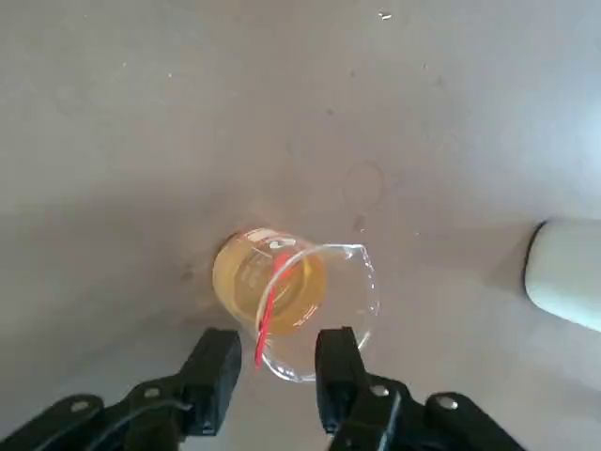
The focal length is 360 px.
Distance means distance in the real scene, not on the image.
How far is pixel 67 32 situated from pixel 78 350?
0.188m

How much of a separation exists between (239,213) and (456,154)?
0.231 metres

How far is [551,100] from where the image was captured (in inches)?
16.68

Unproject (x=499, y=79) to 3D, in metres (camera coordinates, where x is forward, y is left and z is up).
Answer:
(0.374, -0.203, 0.156)

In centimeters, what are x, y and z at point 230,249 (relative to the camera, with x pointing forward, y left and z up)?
(24.6, 4.9, -1.4)

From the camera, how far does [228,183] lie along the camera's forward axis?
256mm

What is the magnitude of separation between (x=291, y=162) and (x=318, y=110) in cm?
4.6

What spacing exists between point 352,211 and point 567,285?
28.3 cm

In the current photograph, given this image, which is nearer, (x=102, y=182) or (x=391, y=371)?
(x=102, y=182)

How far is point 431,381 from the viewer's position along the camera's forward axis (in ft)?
1.318

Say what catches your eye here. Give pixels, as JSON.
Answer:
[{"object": "glass beaker", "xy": [296, 305]}, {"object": "thin red stick", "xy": [268, 319]}]

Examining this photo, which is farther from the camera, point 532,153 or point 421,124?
point 532,153

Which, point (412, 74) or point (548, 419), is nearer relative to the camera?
point (412, 74)

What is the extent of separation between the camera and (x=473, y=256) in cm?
40.1

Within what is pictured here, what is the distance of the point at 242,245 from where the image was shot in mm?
237

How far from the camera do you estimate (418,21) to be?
31.3 cm

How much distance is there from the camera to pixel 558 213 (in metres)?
0.470

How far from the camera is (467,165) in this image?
0.372m
